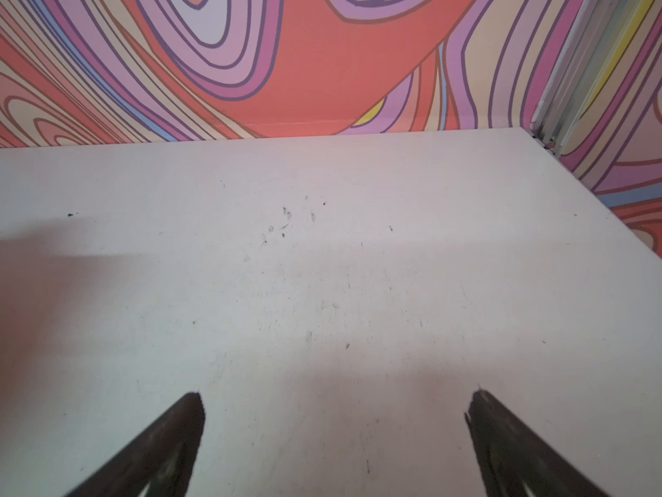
What depth would a depth sensor at the camera report for the surface at (605, 338), in inches? Round it.
about 7 inches
Estimate how far from the lens the surface at (164, 199) is. (Unit: inches) Round it.
about 12 inches
Report the depth value at the surface at (421, 64). (Unit: inches) Round it.
about 14 inches
